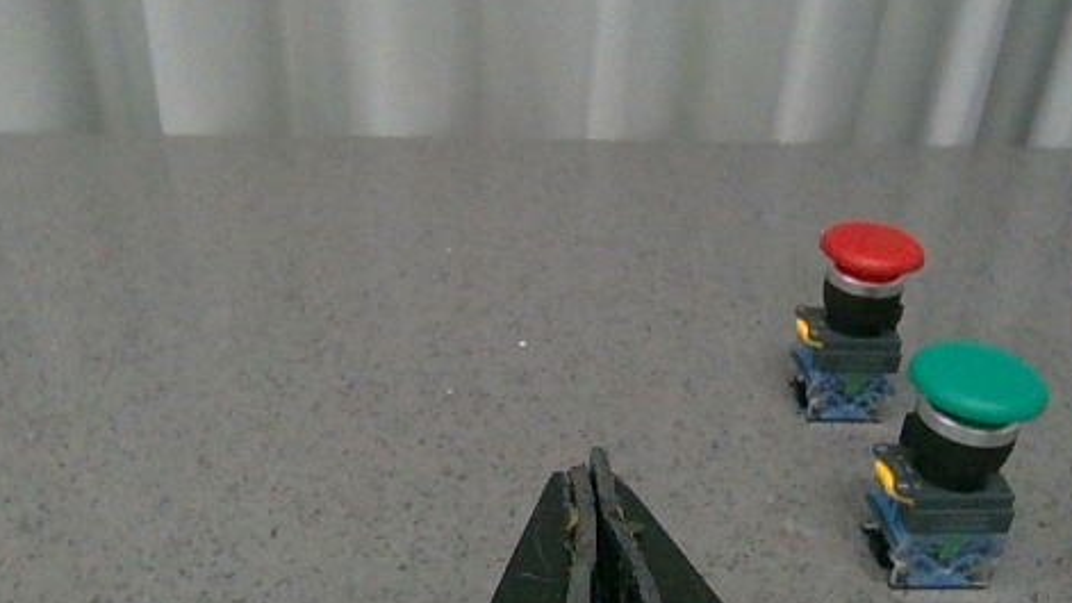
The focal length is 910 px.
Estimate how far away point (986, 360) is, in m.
0.274
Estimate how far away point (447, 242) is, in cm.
51.9
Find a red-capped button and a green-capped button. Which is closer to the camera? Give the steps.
Red-capped button: at (868, 251), depth ≈ 34.1 cm
Green-capped button: at (970, 381), depth ≈ 26.5 cm
Compare the depths: 26.5 < 34.1
Closer to the camera: green-capped button
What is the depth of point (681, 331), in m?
0.435
